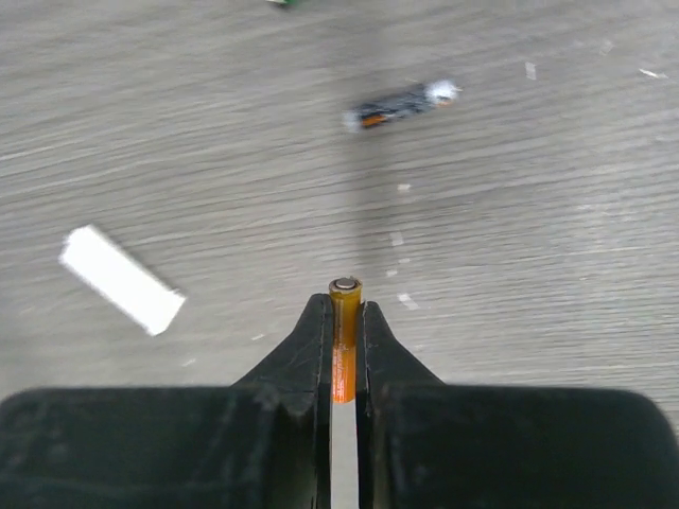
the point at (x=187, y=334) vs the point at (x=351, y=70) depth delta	6.0cm
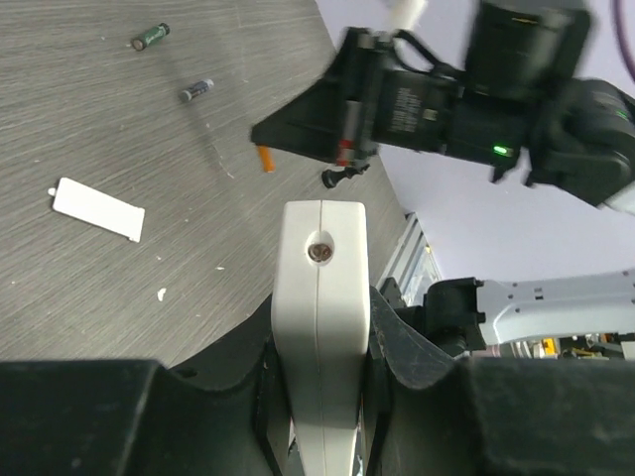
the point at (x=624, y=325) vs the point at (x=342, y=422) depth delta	30.7cm
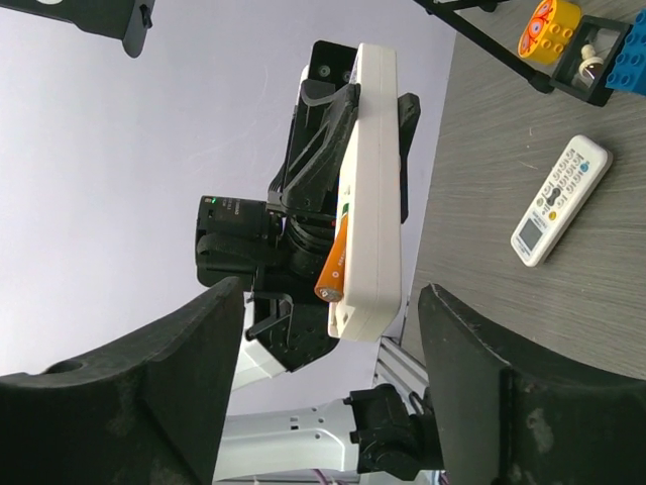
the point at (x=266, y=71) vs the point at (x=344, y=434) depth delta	27.6cm
